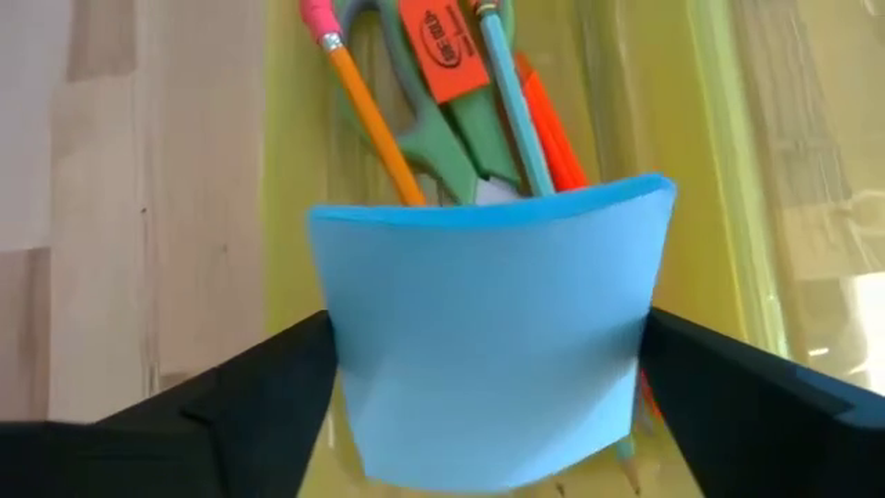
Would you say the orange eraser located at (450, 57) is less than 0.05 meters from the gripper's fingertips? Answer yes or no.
no

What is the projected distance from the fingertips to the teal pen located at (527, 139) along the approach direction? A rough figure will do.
6 centimeters from the fingertips.

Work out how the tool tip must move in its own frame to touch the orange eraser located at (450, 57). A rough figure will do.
Move the gripper 1 centimeter to the left, 6 centimeters up and 7 centimeters forward.

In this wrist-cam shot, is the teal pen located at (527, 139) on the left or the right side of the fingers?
I'd say right.

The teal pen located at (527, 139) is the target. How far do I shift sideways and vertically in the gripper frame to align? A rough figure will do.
To line the gripper up with the teal pen located at (527, 139) in its own frame, it should move 2 centimeters right and 4 centimeters up.

